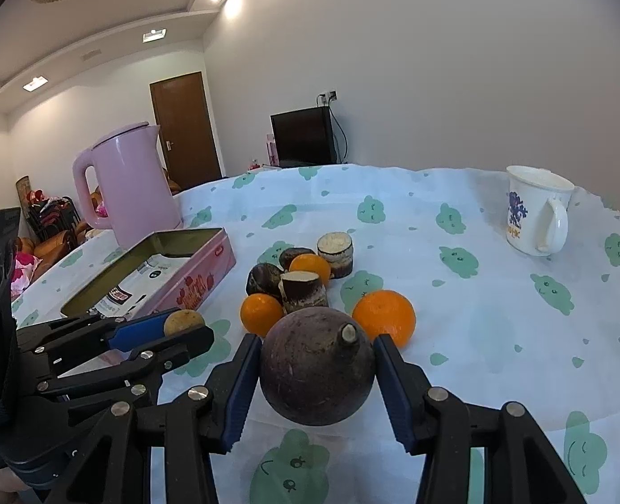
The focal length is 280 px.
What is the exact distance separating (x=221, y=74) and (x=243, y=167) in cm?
141.8

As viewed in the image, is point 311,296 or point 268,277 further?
point 268,277

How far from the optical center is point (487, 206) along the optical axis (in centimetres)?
35.1

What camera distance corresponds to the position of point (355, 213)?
0.417 metres

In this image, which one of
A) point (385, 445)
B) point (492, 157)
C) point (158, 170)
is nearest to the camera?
point (385, 445)

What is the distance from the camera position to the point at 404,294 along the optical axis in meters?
0.241

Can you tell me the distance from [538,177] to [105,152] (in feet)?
2.167

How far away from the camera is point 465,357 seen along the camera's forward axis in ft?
0.542

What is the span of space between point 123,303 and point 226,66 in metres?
3.674

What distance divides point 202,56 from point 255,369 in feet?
16.403

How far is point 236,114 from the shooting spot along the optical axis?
311.4 centimetres

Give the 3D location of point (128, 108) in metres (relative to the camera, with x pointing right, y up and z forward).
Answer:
(-2.769, 2.237, 3.087)

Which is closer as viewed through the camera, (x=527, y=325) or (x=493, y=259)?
(x=527, y=325)

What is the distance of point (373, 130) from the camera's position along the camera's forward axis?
1.568 meters

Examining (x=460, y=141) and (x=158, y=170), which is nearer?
(x=158, y=170)

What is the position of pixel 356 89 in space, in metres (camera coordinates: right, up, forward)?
(0.290, 1.051, 1.528)

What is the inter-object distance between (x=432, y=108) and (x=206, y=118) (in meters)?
3.818

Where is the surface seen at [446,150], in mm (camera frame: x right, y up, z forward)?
(697, 535, 1221)

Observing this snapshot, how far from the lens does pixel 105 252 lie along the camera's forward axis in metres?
0.464

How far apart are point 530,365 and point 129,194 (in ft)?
1.875

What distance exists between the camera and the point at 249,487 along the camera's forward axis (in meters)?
0.109

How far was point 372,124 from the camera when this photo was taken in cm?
155.4

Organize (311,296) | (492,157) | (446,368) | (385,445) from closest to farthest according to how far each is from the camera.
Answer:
(385,445) < (446,368) < (311,296) < (492,157)
